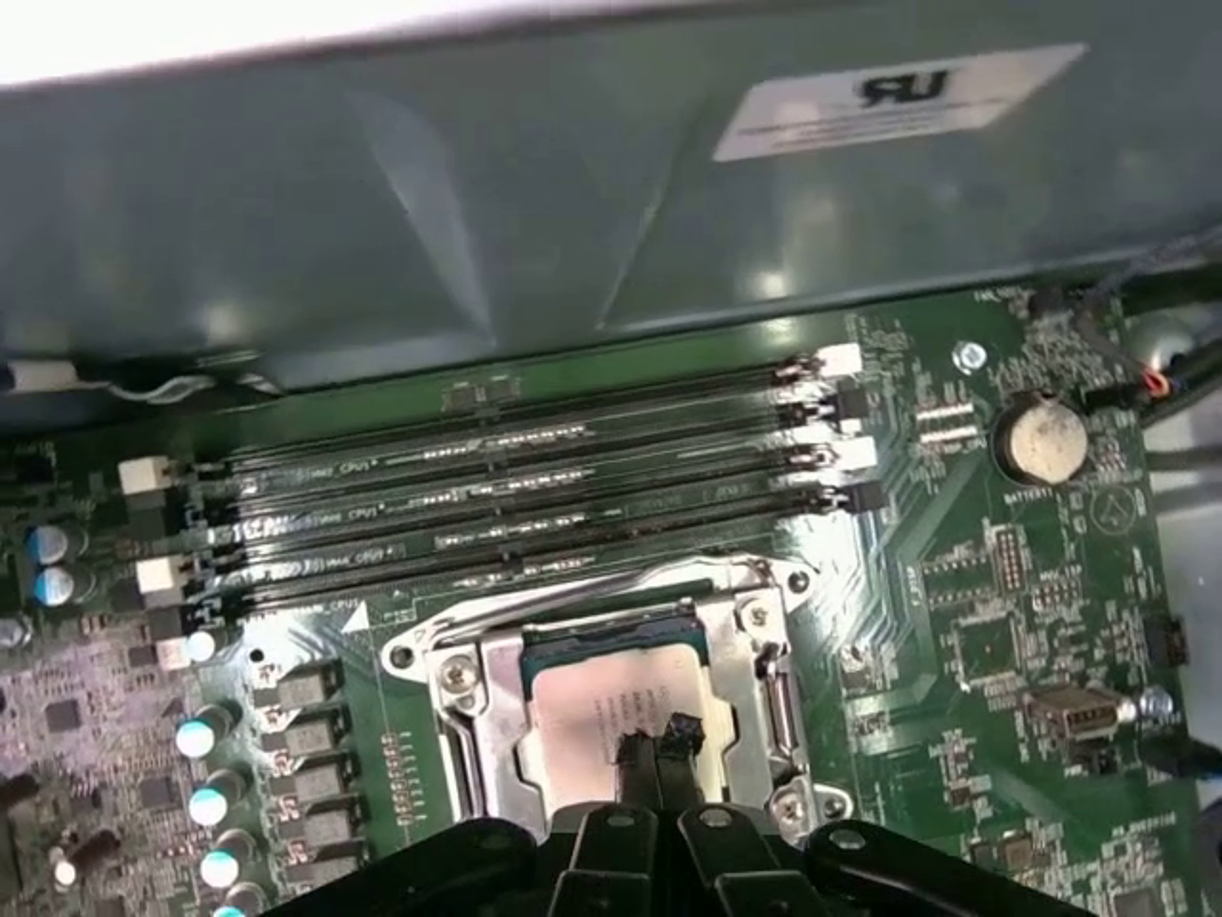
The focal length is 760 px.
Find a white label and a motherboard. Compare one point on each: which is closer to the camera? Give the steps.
White label: pixel (957, 94), depth ~ 7.1 cm
Motherboard: pixel (231, 721), depth ~ 17.1 cm
Comparison: 7.1 < 17.1
Answer: white label
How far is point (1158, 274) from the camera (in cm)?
20.8
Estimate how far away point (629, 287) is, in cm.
13.0
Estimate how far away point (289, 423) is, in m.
0.172
